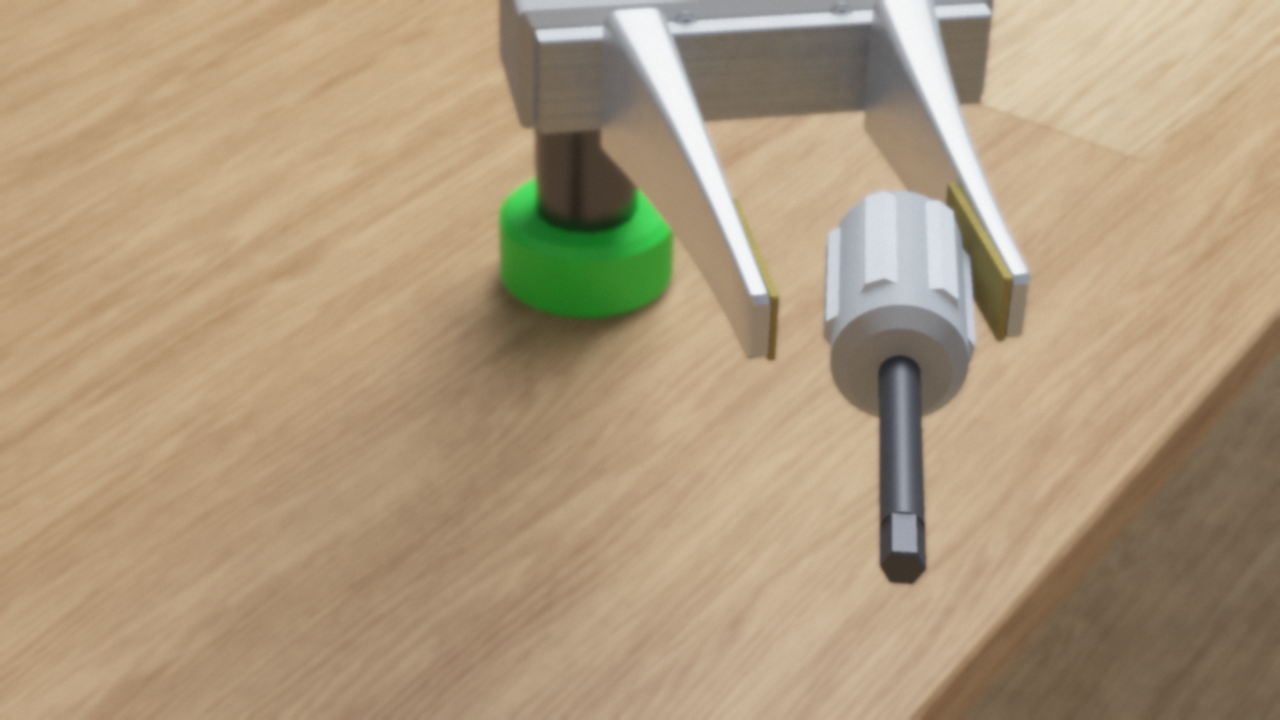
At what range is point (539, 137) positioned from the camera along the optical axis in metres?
0.974

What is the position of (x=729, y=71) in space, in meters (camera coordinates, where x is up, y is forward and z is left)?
(0.061, 0.502, -0.019)

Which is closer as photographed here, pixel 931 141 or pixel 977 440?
pixel 931 141

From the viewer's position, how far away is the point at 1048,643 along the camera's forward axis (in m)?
2.151

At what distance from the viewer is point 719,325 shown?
39.13 inches

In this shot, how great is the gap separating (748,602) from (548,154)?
227 millimetres

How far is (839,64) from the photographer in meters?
0.506

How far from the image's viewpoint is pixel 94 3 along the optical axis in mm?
1242

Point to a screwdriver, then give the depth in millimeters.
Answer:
(899, 346), 405 millimeters

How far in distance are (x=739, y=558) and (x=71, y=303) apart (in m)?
0.325

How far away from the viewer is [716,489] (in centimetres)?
90.0

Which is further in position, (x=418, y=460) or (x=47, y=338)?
(x=47, y=338)

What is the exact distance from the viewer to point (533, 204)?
1006 millimetres

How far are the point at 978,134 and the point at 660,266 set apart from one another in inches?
8.58

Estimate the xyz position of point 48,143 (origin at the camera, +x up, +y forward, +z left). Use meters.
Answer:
(0.103, 1.117, 0.280)

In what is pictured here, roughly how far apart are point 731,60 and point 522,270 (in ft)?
1.628

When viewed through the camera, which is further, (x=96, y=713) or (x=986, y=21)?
(x=96, y=713)

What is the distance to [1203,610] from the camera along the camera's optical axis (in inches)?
86.29
